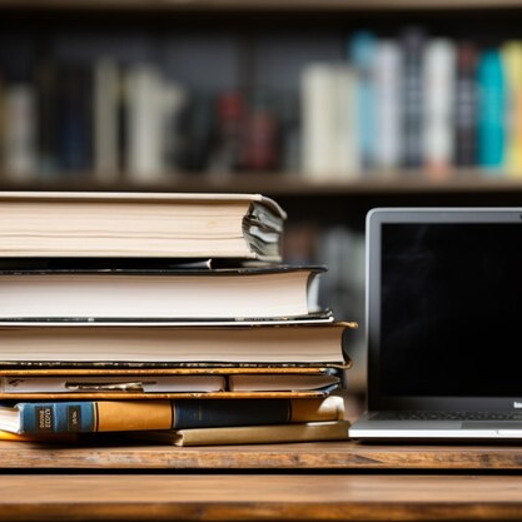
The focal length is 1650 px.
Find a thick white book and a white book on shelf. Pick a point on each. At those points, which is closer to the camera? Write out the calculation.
Thick white book: at (119, 224), depth: about 137.5 cm
White book on shelf: at (438, 105), depth: about 262.4 cm
Depths: 137.5 < 262.4
Closer to the camera: thick white book
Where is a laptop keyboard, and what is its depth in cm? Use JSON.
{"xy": [517, 417], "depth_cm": 143.7}
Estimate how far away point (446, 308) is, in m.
1.474
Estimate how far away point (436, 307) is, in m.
1.475
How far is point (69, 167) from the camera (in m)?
2.683
